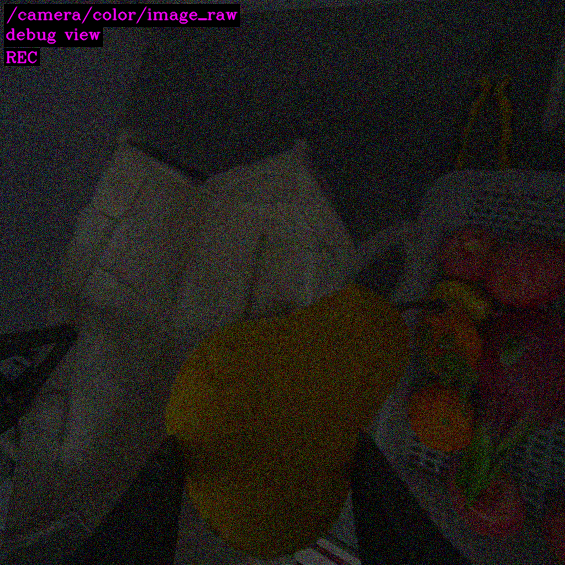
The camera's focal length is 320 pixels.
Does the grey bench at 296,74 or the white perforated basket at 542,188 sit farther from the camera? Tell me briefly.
Looks like the grey bench.
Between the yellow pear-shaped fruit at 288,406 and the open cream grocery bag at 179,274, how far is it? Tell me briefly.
32.2 cm or so.
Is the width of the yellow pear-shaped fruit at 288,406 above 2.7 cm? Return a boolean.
true
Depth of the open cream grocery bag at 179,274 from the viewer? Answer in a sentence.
I'd say 38.2 cm.
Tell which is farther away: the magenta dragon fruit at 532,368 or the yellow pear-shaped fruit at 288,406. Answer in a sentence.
My answer is the magenta dragon fruit.
